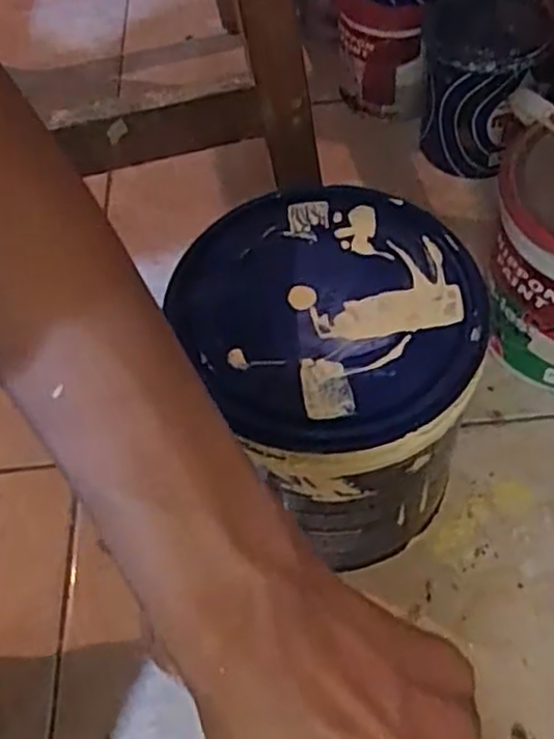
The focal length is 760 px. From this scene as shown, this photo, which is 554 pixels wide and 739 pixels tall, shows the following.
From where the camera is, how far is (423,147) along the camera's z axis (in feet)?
2.375

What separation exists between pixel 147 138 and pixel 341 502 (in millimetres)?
311

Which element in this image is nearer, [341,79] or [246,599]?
[246,599]

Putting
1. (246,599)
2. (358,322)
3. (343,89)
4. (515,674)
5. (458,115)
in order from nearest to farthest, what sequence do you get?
(246,599), (358,322), (515,674), (458,115), (343,89)

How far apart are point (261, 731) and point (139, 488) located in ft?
0.279

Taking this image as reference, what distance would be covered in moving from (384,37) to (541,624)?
0.509m

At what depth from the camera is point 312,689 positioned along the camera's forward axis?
0.246 meters

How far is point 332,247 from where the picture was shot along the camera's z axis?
1.429 ft

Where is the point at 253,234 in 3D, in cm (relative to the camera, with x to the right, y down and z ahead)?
(-1.4, -7.9, 44.1)

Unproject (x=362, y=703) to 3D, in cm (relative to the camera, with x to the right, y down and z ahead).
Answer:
(2.7, 10.5, 24.8)

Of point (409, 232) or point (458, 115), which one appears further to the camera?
point (458, 115)

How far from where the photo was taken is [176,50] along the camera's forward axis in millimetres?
841

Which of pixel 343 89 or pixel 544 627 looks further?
pixel 343 89

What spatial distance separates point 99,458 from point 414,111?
619 mm

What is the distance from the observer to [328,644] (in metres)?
0.250

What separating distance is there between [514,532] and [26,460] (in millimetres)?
368

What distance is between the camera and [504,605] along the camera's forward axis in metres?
0.515

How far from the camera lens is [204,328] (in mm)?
407

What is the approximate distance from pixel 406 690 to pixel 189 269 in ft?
0.838

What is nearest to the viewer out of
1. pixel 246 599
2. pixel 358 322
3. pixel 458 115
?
pixel 246 599

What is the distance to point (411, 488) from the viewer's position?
1.447ft

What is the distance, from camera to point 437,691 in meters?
0.260

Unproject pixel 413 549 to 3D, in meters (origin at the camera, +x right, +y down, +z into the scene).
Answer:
(0.096, 0.126, 0.539)
